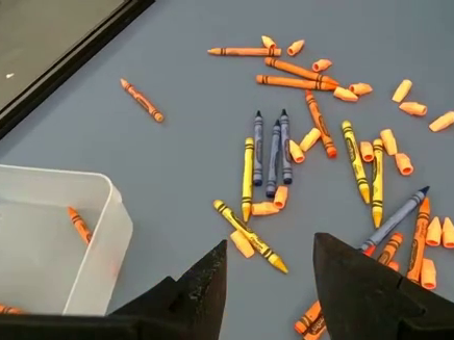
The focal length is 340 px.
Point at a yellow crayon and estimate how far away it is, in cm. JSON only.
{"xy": [261, 247], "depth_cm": 29.1}
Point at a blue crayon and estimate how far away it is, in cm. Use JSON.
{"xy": [271, 187], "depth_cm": 31.9}
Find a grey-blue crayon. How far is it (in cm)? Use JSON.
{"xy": [417, 199], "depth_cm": 29.5}
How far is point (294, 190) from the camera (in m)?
0.321
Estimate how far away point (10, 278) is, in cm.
31.4
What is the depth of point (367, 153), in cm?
32.1
